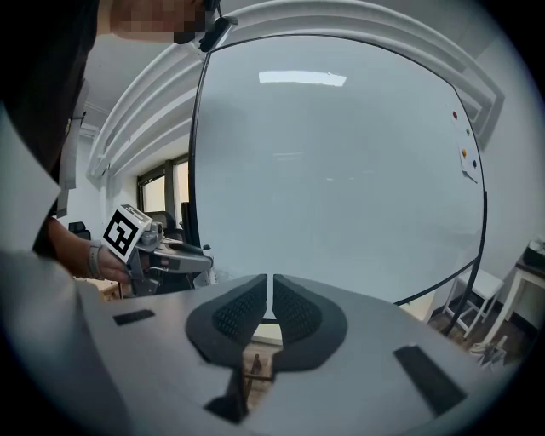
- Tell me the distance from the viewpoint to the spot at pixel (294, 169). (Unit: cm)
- Approx. 25.4 centimetres
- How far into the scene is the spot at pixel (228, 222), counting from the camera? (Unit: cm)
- Approx. 27.8 centimetres
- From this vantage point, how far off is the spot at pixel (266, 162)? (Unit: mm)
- Approx. 259 millimetres
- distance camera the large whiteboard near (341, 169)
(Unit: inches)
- Approx. 9.5 inches
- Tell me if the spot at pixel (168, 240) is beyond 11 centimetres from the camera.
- Yes
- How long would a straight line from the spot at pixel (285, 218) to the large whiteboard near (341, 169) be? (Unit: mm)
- Approx. 155 millimetres
